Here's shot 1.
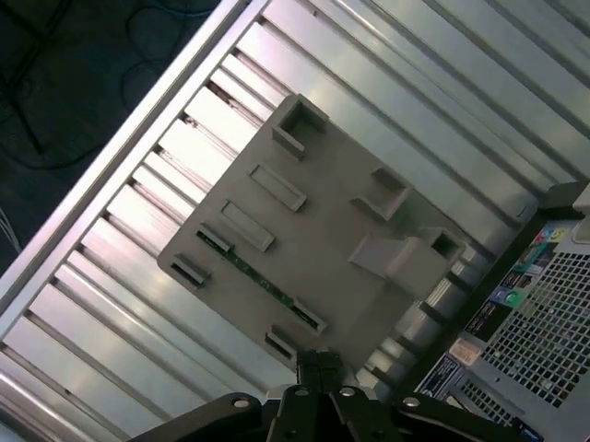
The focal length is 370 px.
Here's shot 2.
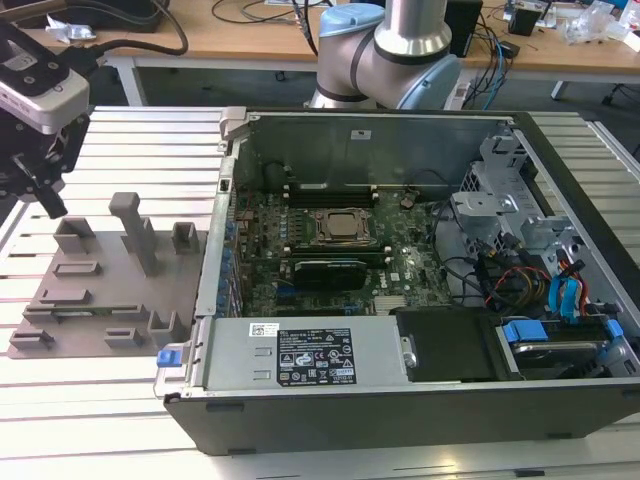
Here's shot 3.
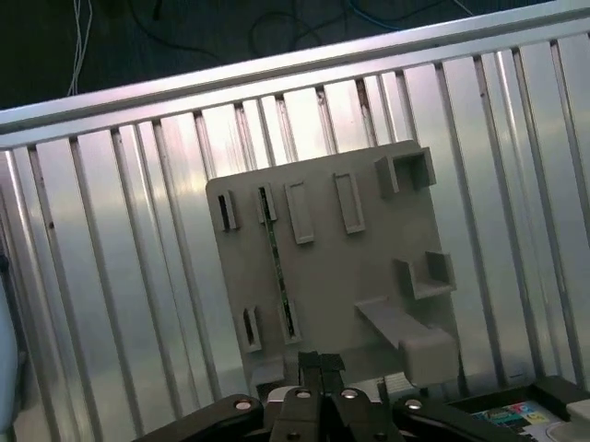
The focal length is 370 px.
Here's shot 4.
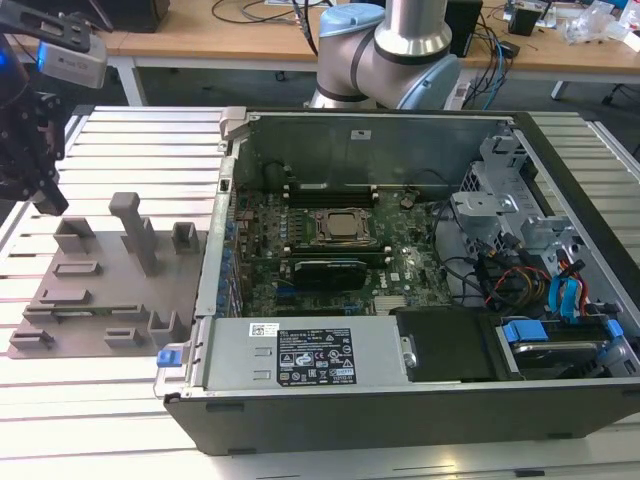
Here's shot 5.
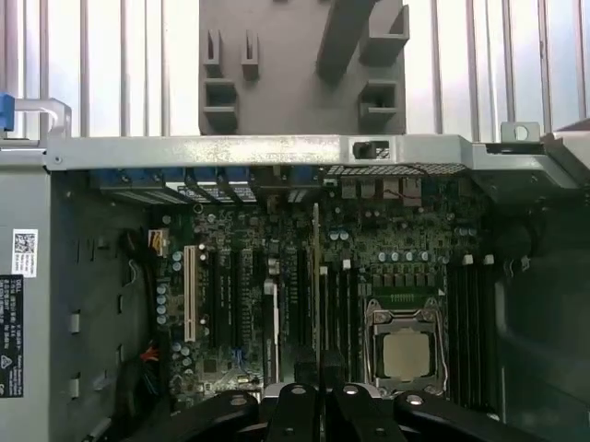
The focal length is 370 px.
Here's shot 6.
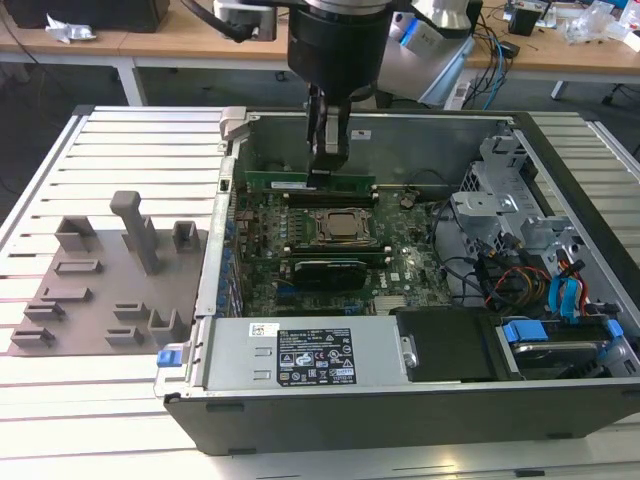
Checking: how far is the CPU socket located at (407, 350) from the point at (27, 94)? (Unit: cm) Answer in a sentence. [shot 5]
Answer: The distance is about 44.4 centimeters.
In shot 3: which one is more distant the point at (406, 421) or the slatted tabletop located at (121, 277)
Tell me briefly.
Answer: Farther: the slatted tabletop located at (121, 277)
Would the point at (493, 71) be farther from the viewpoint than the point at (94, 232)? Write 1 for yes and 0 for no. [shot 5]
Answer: 1
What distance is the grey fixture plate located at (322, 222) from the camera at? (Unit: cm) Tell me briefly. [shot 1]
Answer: Somewhere near 34.3 centimeters.
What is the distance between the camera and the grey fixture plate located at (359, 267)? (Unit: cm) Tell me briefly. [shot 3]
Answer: Depth: 34.5 centimeters.
